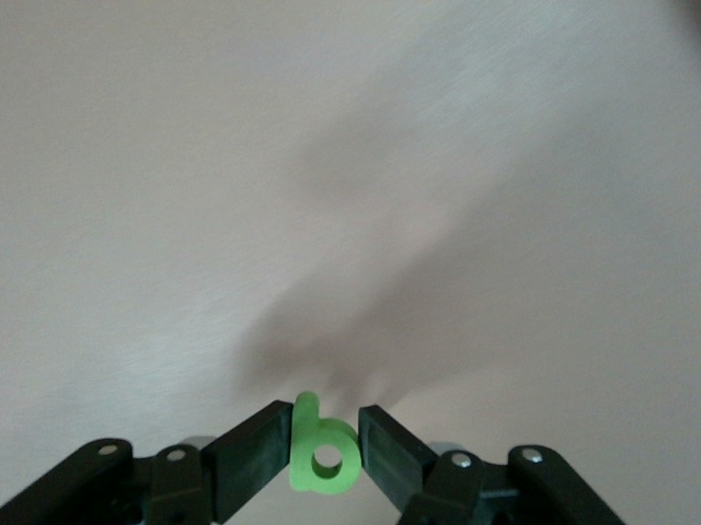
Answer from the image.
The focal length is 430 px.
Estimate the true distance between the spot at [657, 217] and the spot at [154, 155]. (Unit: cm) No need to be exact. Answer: 21 centimeters.
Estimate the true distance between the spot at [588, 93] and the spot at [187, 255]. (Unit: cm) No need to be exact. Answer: 18 centimeters.
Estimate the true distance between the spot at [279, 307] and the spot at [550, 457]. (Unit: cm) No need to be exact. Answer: 11 centimeters.
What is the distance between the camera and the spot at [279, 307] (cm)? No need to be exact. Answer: 18 centimeters.
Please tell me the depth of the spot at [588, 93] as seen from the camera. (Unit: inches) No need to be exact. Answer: 7 inches.
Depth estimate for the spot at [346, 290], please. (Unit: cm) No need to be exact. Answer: 18 centimeters.
